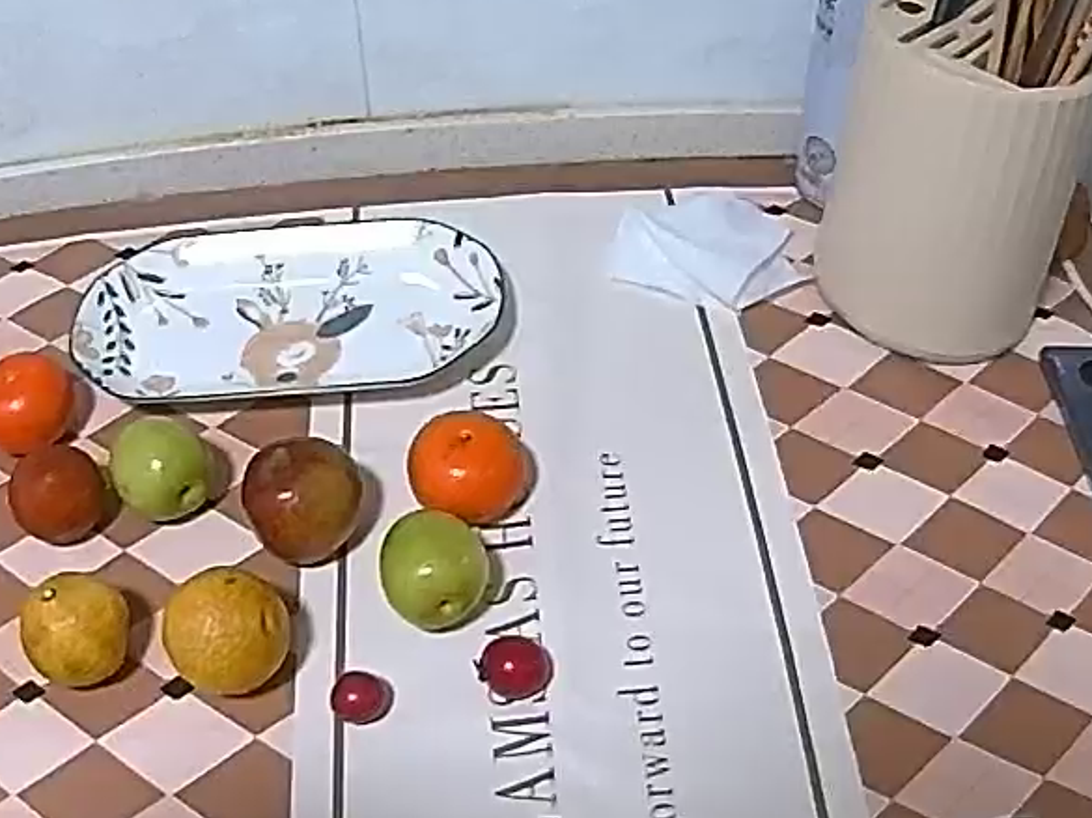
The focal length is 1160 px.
What is the longest dimension of the oval plate in centimeters? Number only. 28.4
Which is the more distant of the cream utensil holder and the oval plate? oval plate
